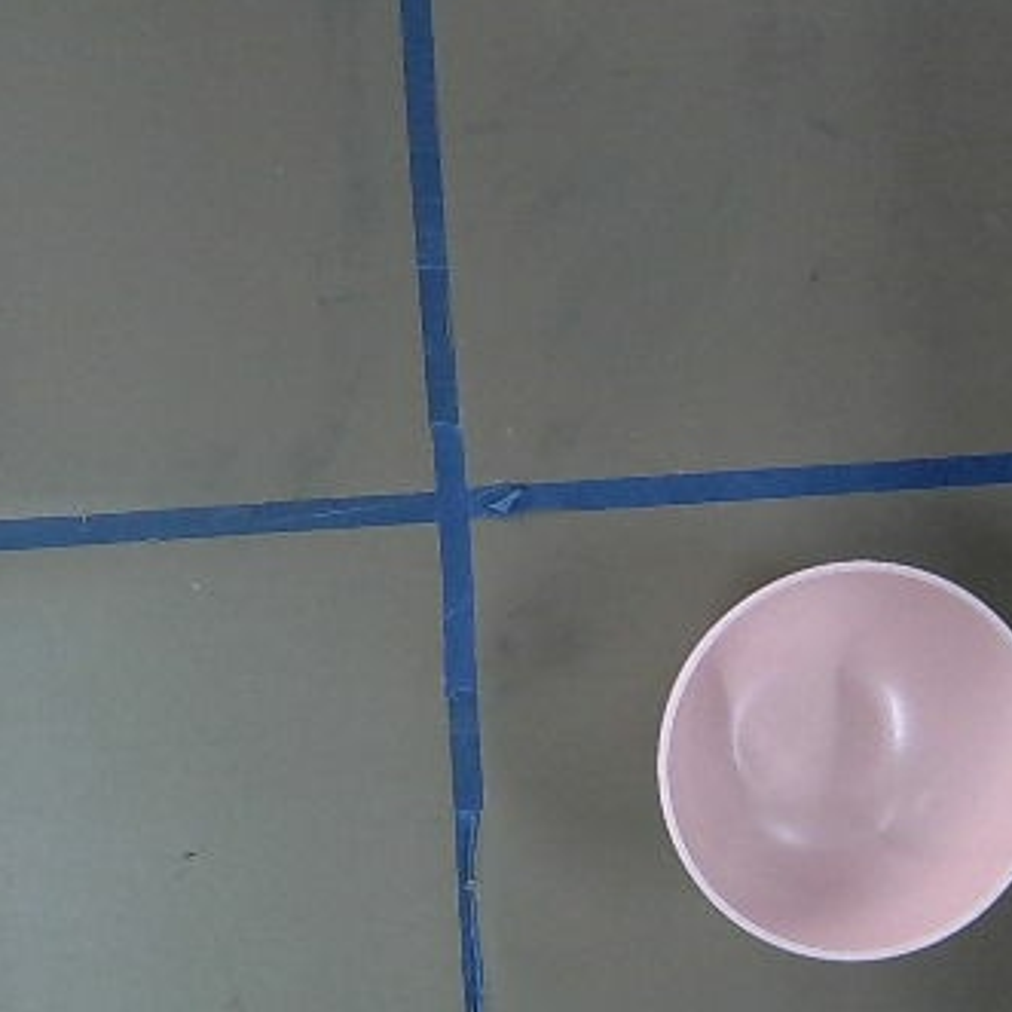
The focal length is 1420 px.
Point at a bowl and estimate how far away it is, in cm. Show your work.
Position in the image: (860, 723)
Endpoints: (856, 564), (856, 958)
Size in pixels = 958 - 564 = 394 px
True size ≈ 11.9 cm
Depth = focal length * true size / size in pixels = 1420 * 11.9 / 394 = 42.9 cm
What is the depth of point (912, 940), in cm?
42.5
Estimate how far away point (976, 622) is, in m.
0.42
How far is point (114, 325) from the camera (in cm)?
44.7
